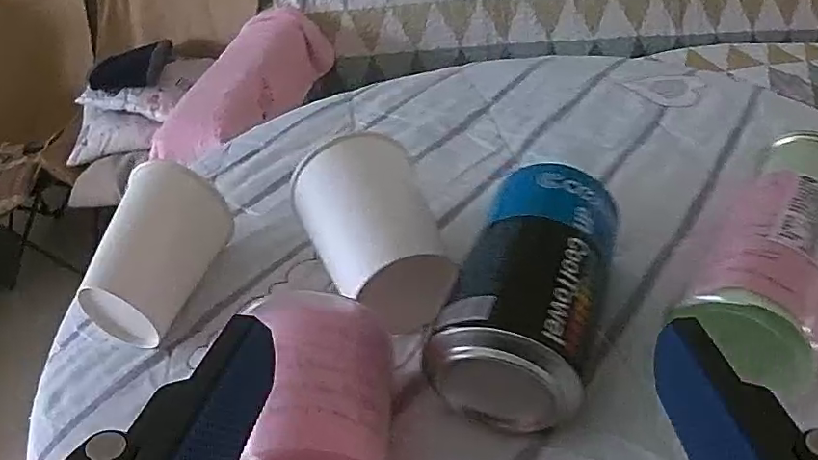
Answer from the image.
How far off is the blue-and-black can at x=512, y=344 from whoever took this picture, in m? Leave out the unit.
0.201
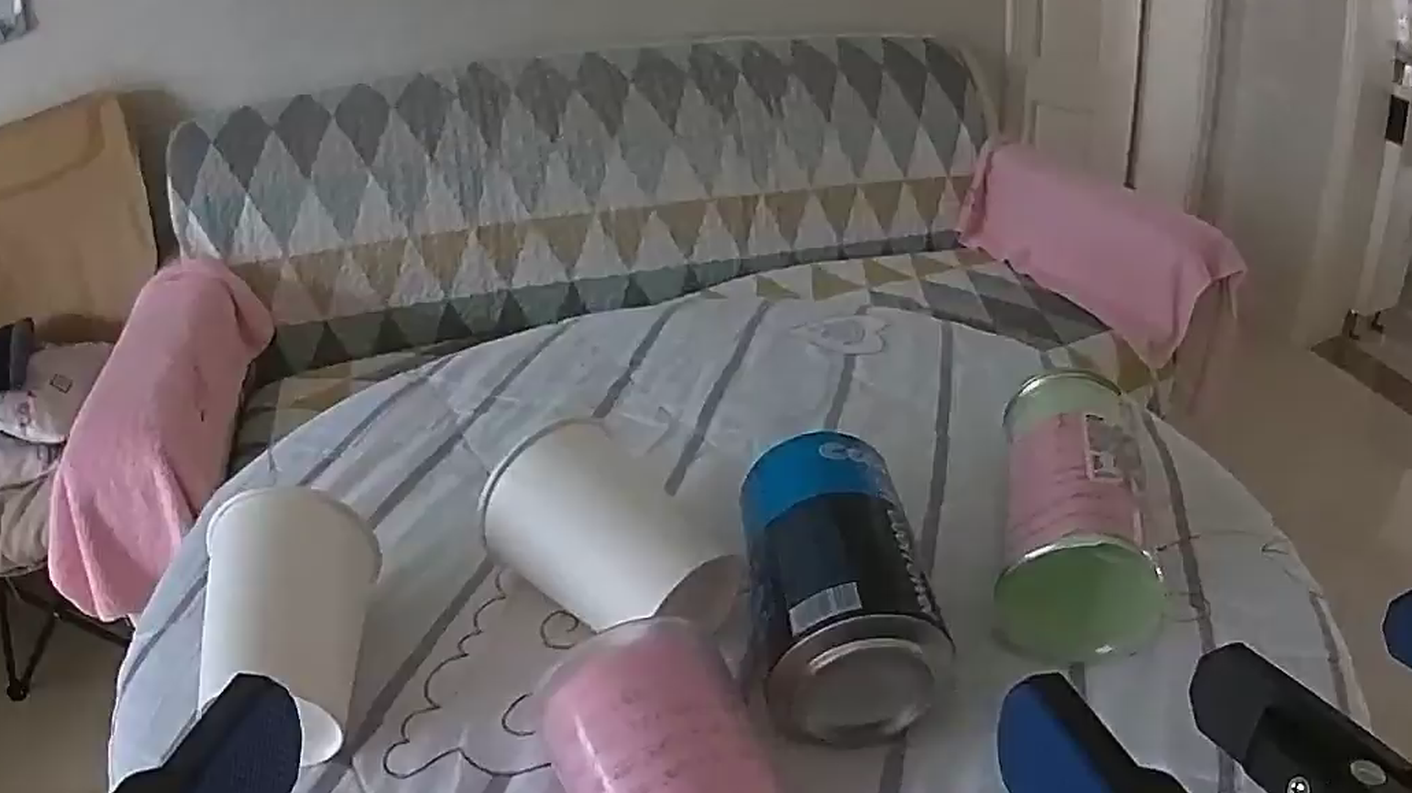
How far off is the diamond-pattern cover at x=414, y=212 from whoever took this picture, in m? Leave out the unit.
1.340
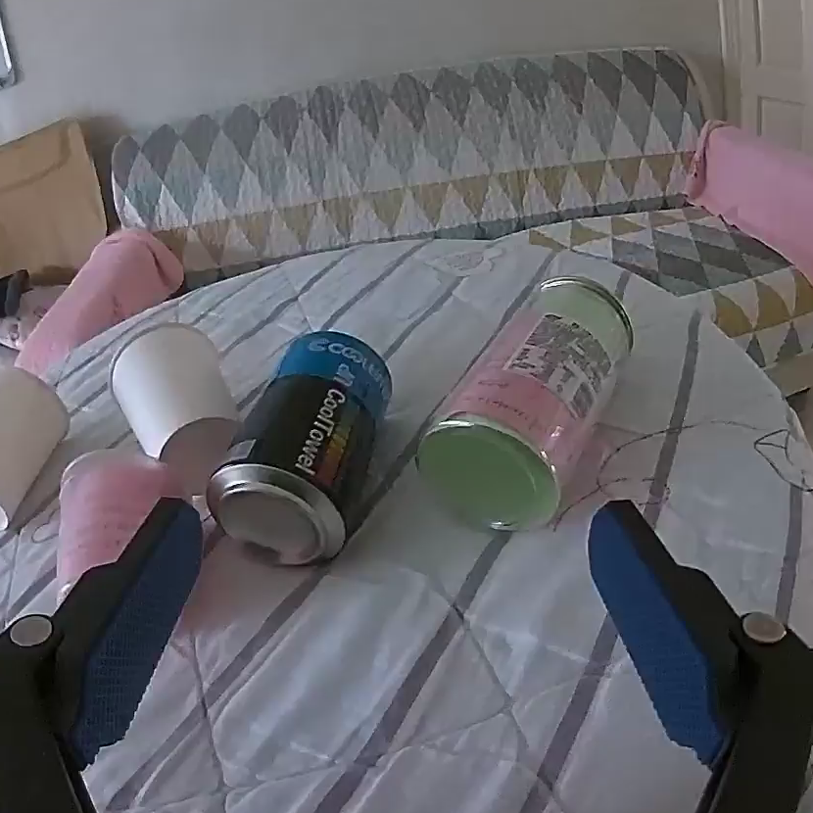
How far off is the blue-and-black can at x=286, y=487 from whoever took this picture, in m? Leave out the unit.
0.240
